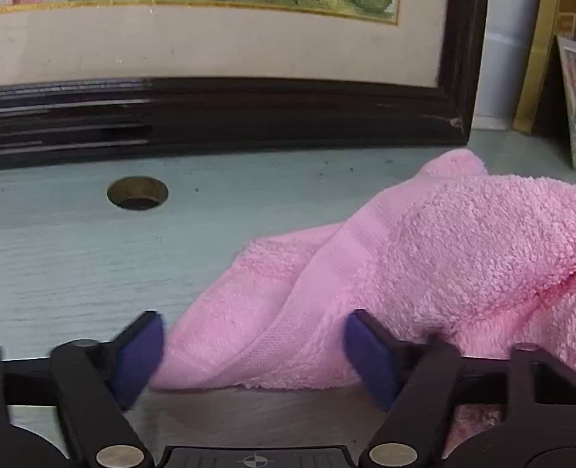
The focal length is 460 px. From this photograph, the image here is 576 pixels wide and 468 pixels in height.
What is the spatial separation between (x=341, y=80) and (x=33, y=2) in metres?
0.211

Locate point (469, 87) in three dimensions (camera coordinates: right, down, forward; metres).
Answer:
(0.153, -0.120, 0.352)

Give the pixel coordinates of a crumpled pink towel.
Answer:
(482,281)

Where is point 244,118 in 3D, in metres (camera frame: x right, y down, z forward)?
(-0.028, -0.074, 0.290)

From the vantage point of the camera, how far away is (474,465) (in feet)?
0.186

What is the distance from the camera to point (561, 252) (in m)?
0.109

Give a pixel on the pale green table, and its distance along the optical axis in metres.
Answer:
(30, 261), 0.195 metres

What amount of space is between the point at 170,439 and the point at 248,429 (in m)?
0.028

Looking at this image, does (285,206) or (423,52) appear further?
(423,52)

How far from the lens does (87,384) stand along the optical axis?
82 mm

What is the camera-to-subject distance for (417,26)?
0.317 meters

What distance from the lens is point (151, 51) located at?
0.833ft

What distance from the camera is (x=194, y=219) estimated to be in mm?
244

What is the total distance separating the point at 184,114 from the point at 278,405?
185mm

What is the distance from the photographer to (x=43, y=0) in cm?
21.3

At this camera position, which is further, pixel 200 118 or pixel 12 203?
pixel 200 118

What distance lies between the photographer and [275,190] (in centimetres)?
28.1

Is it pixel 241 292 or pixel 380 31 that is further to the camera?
pixel 380 31

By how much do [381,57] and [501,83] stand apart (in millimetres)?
234
